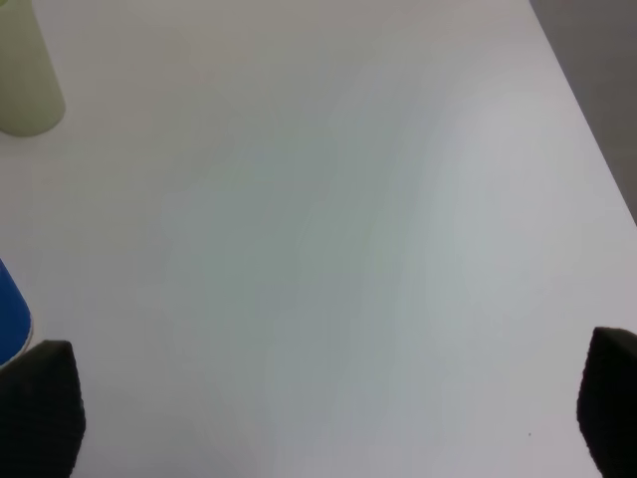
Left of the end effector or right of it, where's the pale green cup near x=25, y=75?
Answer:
Easy: left.
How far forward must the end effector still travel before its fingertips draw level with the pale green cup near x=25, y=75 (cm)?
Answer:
About 31.5 cm along the axis.
